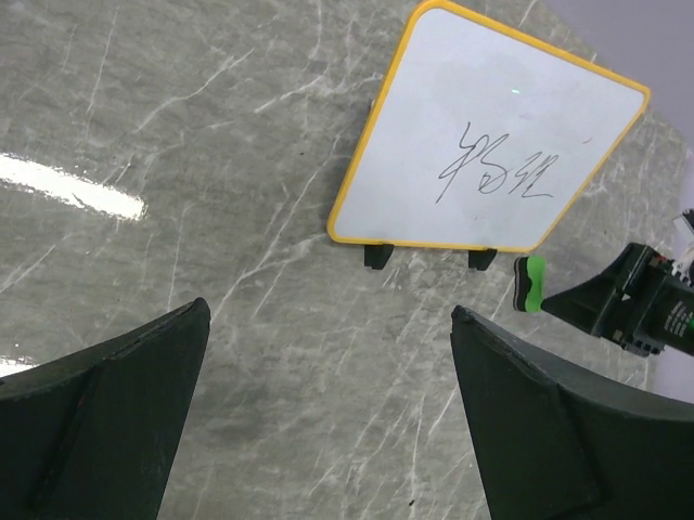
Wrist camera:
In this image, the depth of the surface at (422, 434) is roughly 47.8 centimetres.
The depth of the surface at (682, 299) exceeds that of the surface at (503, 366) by 29.2 centimetres.
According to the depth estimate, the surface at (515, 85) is 35.1 centimetres from the camera.
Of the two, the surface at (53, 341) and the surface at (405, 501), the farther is the surface at (405, 501).
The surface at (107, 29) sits 32.4 centimetres from the camera.
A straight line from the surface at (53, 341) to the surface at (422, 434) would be 37.2 centimetres long.
